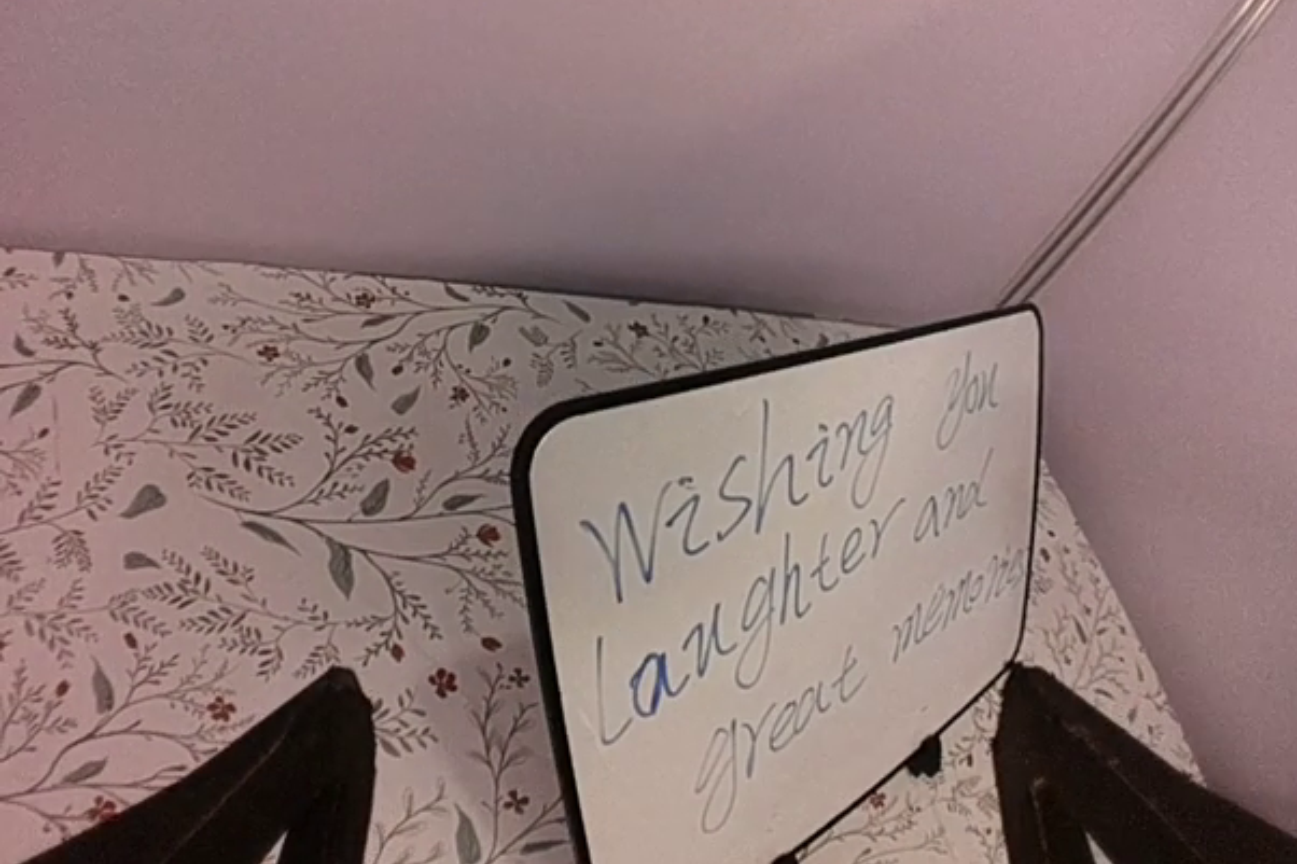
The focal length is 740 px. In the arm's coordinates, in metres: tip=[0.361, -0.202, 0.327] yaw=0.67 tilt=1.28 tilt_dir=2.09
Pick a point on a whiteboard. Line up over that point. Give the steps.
Whiteboard: at (778, 550)
Going straight down, the gripper lands at: (406, 857)
Offset right in the picture ≈ 0.121 m
Offset up in the picture ≈ 0.136 m
Picture right, in the arm's axes = (cos(yaw), sin(yaw)) = (cos(0.67), sin(0.67)) = (0.784, 0.621)
Picture up, in the arm's axes = (-sin(yaw), cos(yaw)) = (-0.621, 0.784)
Move = offset right × picture right + offset up × picture up = 0.121 × (0.784, 0.621) + 0.136 × (-0.621, 0.784) = (0.010, 0.182) m
New position = tip + move = (0.361, -0.202) + (0.010, 0.182) = (0.371, -0.020) m
Distance to move = √(0.010² + 0.182²) = 0.182 m
Lined up before the move (within 0.02 m)? 0.182 ≥ 0.02, so no
